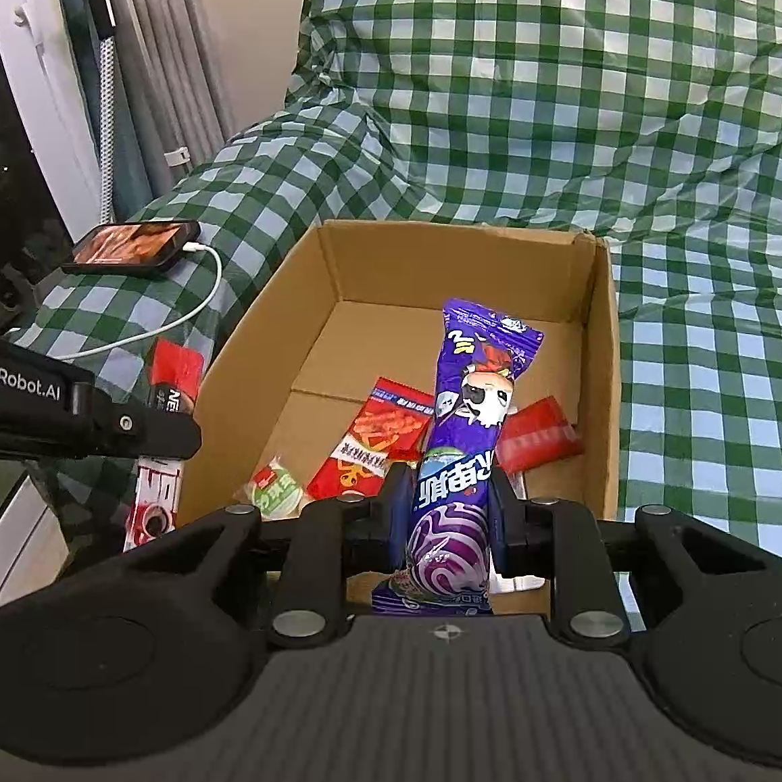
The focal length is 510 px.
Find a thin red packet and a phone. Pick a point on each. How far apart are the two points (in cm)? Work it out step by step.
Thin red packet: at (538, 434), depth ≈ 37.8 cm
Phone: at (117, 248), depth ≈ 40.5 cm
Gap in the image plane ≈ 42.2 cm
Depth gap = 40.5 - 37.8 = 2.7 cm
Total distance = √(gap in the image plane² + depth gap²) = √(42.2² + 2.7²) = 42.3 cm
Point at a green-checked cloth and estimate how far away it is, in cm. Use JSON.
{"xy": [725, 108], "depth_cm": 53.6}
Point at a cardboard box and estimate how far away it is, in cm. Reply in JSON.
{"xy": [350, 309], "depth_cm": 52.3}
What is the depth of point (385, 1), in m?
0.59
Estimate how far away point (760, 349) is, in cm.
47.1
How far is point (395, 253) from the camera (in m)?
0.48
